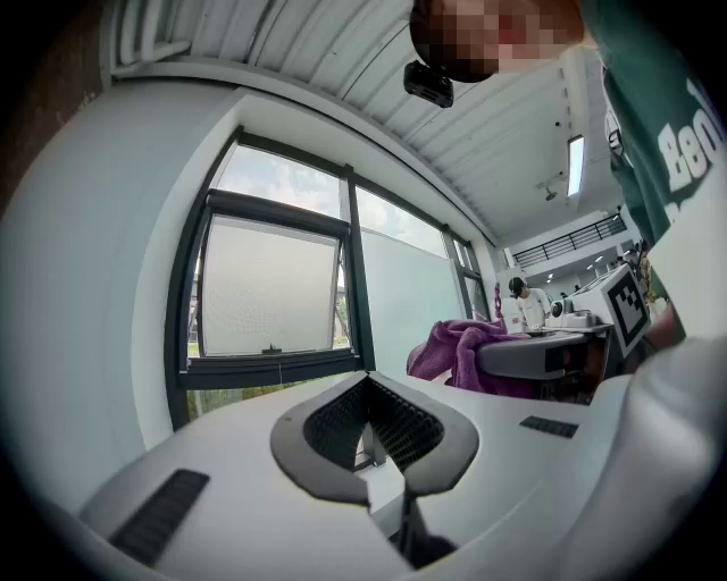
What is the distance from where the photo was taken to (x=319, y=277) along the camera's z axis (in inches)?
42.63

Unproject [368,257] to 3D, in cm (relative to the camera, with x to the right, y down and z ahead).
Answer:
(3.1, -24.2, 125.9)

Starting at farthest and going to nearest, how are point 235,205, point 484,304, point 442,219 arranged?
1. point 484,304
2. point 442,219
3. point 235,205

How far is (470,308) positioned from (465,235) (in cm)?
139.0

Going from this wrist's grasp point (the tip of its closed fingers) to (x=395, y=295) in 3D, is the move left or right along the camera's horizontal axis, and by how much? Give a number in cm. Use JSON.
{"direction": "right", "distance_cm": 24.1}

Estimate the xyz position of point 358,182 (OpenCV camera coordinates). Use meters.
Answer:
(-0.054, -0.965, 1.389)

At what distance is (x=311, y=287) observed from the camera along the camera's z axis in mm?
1052

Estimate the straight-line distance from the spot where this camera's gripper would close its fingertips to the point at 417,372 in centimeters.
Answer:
7.4

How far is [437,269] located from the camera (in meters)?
1.907

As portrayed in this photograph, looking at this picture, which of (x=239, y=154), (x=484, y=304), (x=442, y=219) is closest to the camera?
(x=239, y=154)

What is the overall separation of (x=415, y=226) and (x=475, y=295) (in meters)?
1.578

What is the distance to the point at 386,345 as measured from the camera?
1158 millimetres

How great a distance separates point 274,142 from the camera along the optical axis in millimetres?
946

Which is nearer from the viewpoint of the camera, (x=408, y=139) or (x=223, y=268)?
(x=223, y=268)

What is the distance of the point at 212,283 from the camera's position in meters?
0.716

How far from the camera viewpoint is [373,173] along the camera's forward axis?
4.587 ft

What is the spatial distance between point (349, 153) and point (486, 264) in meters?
2.828

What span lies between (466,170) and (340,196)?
66.57 inches

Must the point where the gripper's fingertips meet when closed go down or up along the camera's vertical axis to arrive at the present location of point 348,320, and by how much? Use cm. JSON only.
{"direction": "down", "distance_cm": 12.2}

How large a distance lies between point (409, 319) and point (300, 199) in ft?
4.027

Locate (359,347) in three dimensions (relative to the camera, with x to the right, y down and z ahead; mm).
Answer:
(-27, 321, 912)

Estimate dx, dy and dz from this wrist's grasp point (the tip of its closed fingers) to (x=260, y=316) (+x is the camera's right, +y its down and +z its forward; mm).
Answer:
(-586, 95, 756)

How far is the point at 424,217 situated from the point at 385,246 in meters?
1.016

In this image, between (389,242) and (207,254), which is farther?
(389,242)

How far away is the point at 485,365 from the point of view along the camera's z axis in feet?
0.362

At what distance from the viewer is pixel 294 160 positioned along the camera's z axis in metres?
1.066

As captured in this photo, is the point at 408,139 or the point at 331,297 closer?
the point at 331,297
